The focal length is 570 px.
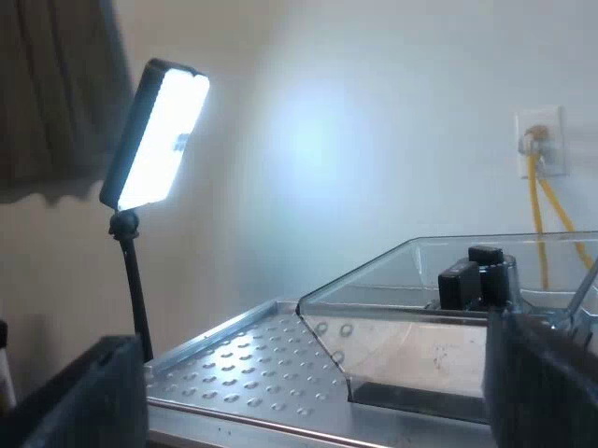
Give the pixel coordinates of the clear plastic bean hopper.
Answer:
[420, 317]

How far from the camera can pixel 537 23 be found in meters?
0.96

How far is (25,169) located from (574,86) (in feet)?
4.87

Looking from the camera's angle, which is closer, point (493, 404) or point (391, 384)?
point (493, 404)

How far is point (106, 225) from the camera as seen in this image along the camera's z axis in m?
1.66

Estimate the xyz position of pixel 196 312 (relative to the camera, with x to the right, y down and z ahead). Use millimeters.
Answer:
(-294, 206, 1513)

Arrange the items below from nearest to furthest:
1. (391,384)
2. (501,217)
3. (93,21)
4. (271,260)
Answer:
(391,384), (501,217), (271,260), (93,21)

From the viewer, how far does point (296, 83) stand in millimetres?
1236

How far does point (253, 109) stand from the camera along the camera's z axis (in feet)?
4.29

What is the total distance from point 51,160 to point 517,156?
127.2 cm

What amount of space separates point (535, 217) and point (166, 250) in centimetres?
93.8

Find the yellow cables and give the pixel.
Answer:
(536, 206)

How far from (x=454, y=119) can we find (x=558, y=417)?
1.04 metres

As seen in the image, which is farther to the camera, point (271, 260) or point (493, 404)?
point (271, 260)

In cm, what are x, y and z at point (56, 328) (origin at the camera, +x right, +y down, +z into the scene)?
(-82.9, 30.9, 190.2)

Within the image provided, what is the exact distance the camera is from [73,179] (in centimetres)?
170.4

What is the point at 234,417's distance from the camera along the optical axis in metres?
0.29

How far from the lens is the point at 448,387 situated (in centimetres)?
27.5

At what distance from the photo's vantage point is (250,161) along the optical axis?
52.62 inches
